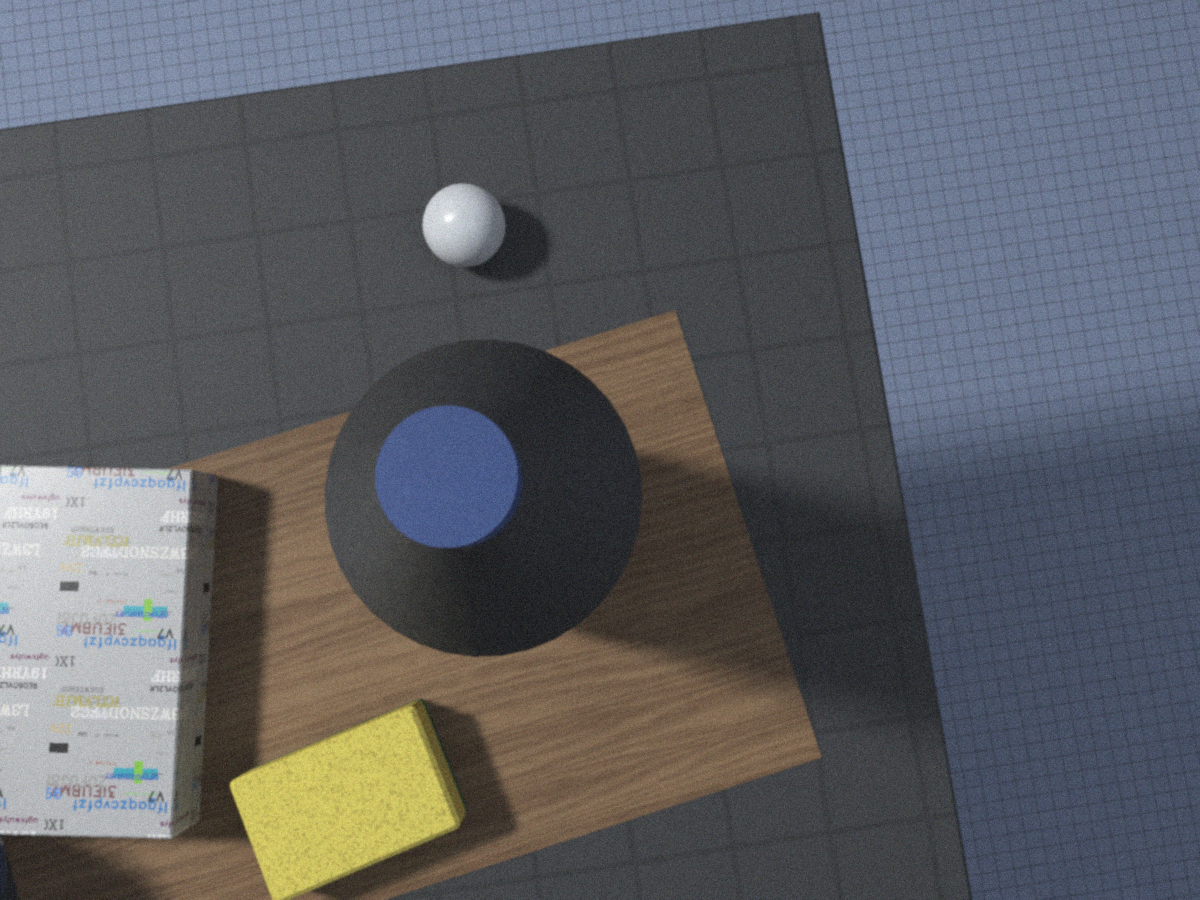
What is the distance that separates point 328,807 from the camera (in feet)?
1.684

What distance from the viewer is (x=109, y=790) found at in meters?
0.510

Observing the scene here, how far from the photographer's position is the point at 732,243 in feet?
1.870

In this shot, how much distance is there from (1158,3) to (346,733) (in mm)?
1465

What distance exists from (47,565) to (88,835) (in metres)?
0.118

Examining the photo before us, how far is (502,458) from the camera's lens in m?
0.248

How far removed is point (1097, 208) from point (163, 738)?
4.392ft

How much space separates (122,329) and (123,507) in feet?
0.317

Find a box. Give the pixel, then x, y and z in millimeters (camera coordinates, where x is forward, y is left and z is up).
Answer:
(103, 648), at (515, 218, -87)

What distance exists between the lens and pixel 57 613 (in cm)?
51.7

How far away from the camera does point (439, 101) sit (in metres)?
0.576

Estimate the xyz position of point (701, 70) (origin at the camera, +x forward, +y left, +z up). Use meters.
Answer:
(0.578, -0.050, 0.186)

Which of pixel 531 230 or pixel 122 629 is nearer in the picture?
pixel 122 629

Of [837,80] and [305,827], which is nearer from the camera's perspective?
[305,827]

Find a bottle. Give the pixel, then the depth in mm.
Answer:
(483, 498), 247 mm

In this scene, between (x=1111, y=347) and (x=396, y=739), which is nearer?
(x=396, y=739)

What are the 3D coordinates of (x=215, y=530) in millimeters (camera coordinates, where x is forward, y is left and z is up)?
(556, 182, -38)

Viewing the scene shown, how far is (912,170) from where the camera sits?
148.6 centimetres

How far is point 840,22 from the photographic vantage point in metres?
1.504
